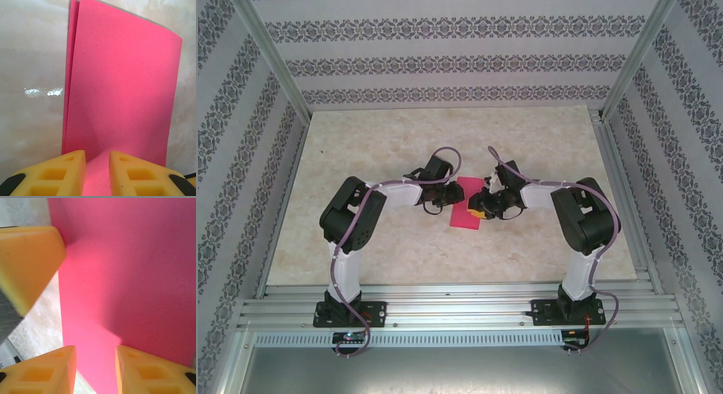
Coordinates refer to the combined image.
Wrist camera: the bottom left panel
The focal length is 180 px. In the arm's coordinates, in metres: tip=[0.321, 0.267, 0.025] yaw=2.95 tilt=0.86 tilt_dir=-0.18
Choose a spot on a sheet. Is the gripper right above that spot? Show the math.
Sheet: at (145, 256)
Going straight down, the gripper lands at: (116, 340)
Offset right in the picture ≈ 0.014 m
Offset up in the picture ≈ 0.053 m
Picture right, in the arm's axes = (cos(yaw), sin(yaw)) = (cos(2.95), sin(2.95)) = (-0.982, 0.190)
Picture up, in the arm's axes = (-sin(yaw), cos(yaw)) = (-0.190, -0.982)
Move = offset right * picture right + offset up * picture up = 0.014 * (-0.982, 0.190) + 0.053 * (-0.190, -0.982) = (-0.024, -0.049) m
New position = tip + move = (0.321, 0.267) + (-0.024, -0.049) = (0.297, 0.218) m
Distance to move = sqrt((-0.024)^2 + (-0.049)^2) = 0.055 m
Lined up (within 0.02 m)? 0.055 >= 0.02, so no
